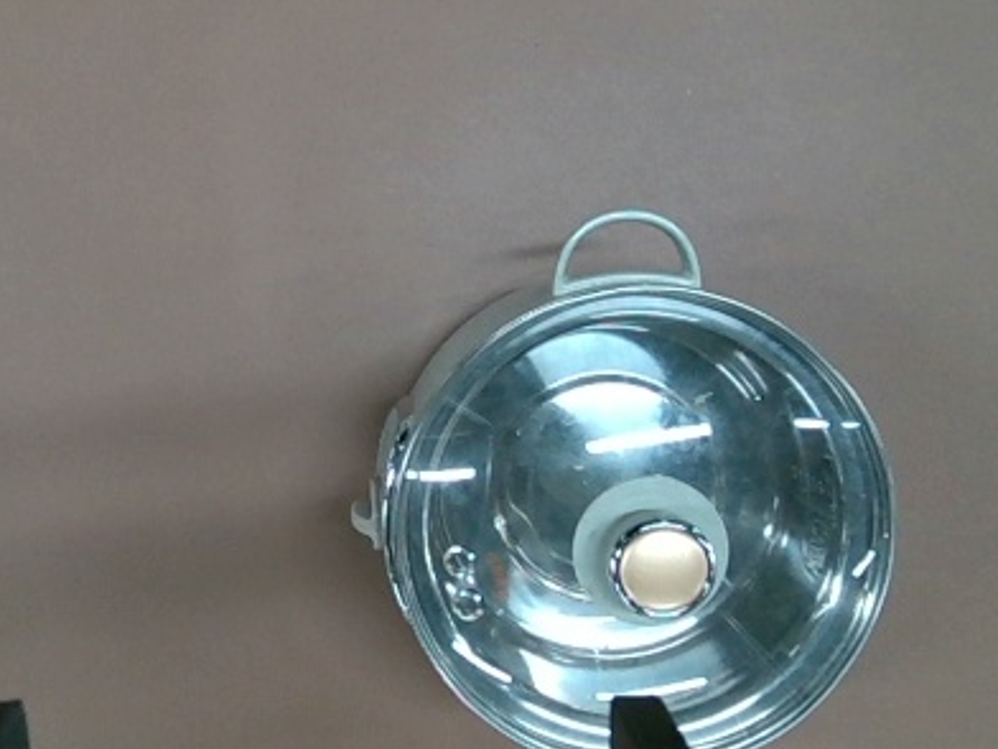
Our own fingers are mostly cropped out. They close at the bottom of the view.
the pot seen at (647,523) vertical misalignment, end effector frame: 4 cm down.
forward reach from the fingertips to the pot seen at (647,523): 26 cm.
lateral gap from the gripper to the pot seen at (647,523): 13 cm right.
